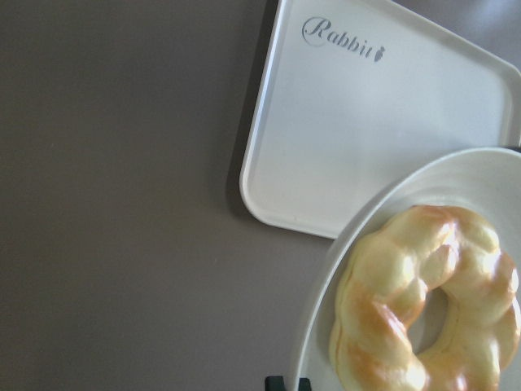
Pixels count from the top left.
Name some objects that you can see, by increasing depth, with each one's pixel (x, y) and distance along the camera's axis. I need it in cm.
braided ring bread: [389, 274], 16.7 cm
white rectangular tray: [355, 96], 35.1 cm

